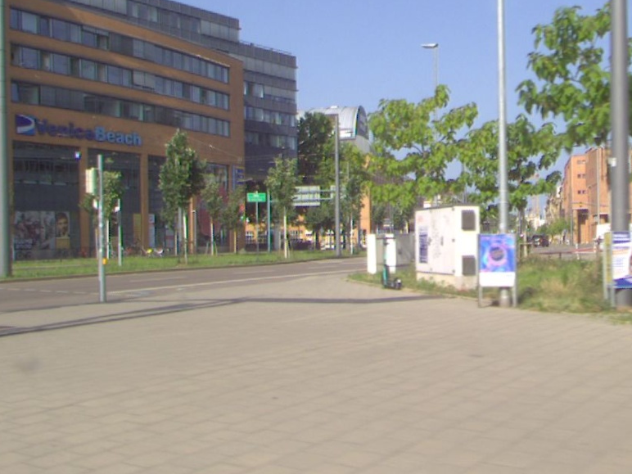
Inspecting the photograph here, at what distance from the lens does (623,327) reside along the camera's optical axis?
10.3m

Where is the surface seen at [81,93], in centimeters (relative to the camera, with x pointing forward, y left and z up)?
(8231, 2235, 1338)

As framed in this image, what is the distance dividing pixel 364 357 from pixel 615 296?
5522 millimetres

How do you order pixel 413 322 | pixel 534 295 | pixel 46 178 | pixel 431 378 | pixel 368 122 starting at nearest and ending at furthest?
pixel 431 378 < pixel 413 322 < pixel 534 295 < pixel 368 122 < pixel 46 178

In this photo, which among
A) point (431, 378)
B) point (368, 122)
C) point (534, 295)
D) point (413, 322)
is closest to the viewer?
point (431, 378)

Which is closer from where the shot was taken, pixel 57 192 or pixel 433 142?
pixel 433 142

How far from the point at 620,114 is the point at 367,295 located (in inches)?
269

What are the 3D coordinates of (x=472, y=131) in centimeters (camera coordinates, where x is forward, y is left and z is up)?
(2632, -524, 339)

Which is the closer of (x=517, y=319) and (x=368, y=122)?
(x=517, y=319)

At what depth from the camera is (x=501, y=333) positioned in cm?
1029

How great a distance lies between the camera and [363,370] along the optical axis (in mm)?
7960

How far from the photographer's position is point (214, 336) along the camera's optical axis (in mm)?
11205

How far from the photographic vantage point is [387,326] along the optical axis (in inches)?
455

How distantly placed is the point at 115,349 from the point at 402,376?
4.24 meters

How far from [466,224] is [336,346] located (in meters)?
8.50

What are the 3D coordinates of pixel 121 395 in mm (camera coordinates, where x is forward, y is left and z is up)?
(7311, 1661, -1335)

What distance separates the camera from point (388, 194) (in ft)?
80.9

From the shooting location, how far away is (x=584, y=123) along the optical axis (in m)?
14.9

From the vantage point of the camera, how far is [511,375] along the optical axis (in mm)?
7289

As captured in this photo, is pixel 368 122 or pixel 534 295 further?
pixel 368 122

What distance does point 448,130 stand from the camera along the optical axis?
82.9ft

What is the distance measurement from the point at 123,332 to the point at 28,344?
1347 mm

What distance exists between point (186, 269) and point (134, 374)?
27.5m
